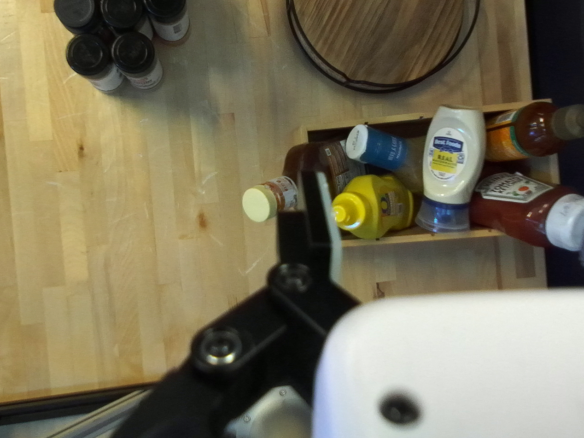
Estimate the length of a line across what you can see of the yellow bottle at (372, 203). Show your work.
Real span ≈ 7.0 cm
Opposite edges: (365, 175), (380, 236)
Span in the image = √((380 - 365)² + (236 - 175)²) = 63 px
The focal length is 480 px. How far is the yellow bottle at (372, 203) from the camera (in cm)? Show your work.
Distance from the camera = focal length × real span / span in the image = 480 × 7.0 / 63 = 53.3 cm
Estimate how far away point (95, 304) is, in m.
0.605
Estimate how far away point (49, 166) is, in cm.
59.9
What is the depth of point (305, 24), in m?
0.608
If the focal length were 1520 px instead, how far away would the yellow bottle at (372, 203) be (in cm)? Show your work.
Distance from the camera = focal length × real span / span in the image = 1520 × 7.0 / 63 = 168.9 cm
